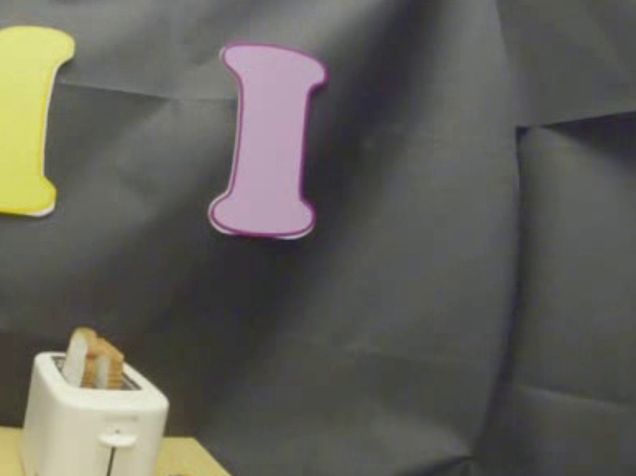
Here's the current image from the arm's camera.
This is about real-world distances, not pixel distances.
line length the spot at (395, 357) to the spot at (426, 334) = 59 millimeters.
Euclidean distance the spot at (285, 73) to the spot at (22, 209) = 426 millimeters.
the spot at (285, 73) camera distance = 708 millimeters.
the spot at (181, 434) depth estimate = 760 millimeters.
